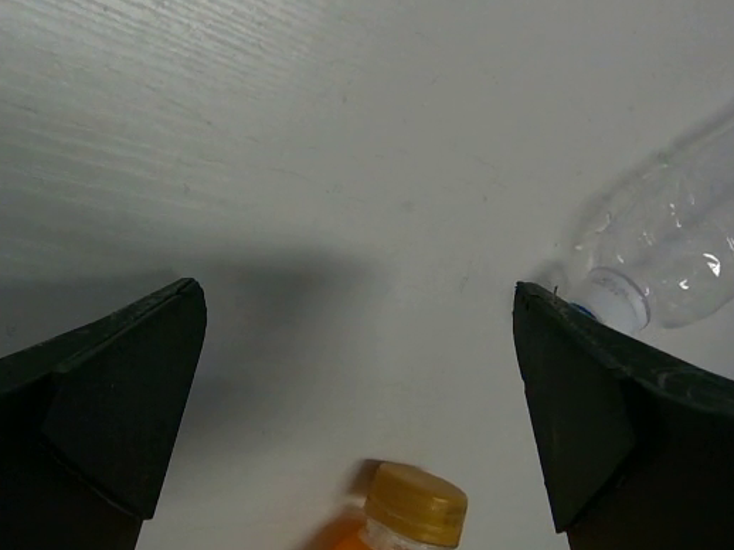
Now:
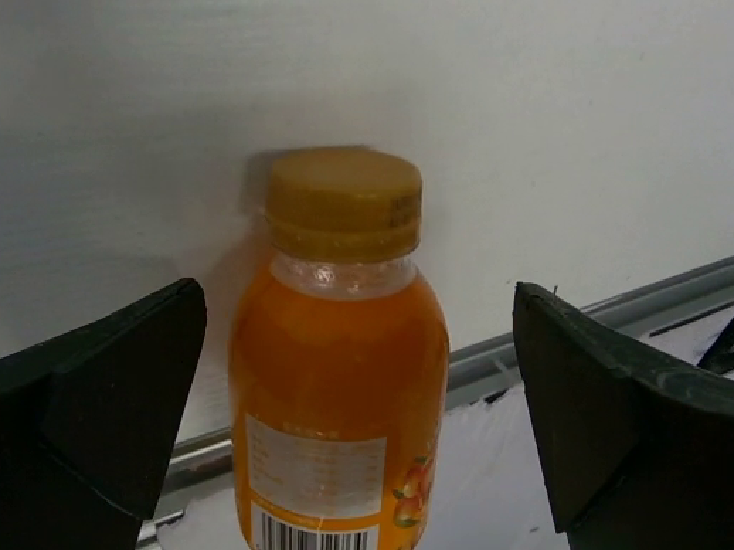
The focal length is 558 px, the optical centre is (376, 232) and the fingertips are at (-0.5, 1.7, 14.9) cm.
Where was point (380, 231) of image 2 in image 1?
[437, 526]
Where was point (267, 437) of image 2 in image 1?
out of view
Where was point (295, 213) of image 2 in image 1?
[389, 495]
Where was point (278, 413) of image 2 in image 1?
out of view
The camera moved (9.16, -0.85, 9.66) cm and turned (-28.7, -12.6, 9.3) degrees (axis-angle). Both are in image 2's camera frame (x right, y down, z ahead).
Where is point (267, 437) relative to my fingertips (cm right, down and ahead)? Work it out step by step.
Match in image 1: out of view, so can't triangulate
Depth by eye ≈ 14.3 cm
Right of the camera = (x - centre x) × depth / focal length = (267 - 376) × 14.3 / 558 = -2.8 cm
Down from the camera = (y - centre y) × depth / focal length = (437 - 232) × 14.3 / 558 = 5.3 cm
Offset = (right, down, depth) - fingertips = (-2.8, 5.3, 14.3) - (-0.5, 1.7, 14.9) = (-2.3, 3.6, -0.6) cm
Between the fingers? maybe
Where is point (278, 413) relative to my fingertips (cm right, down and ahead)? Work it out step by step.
Match in image 1: out of view, so can't triangulate
Depth by eye ≈ 13.8 cm
Right of the camera = (x - centre x) × depth / focal length = (278 - 376) × 13.8 / 558 = -2.4 cm
Down from the camera = (y - centre y) × depth / focal length = (413 - 232) × 13.8 / 558 = 4.5 cm
Offset = (right, down, depth) - fingertips = (-2.4, 4.5, 13.8) - (-0.5, 1.7, 14.9) = (-1.9, 2.8, -1.1) cm
Between the fingers? maybe
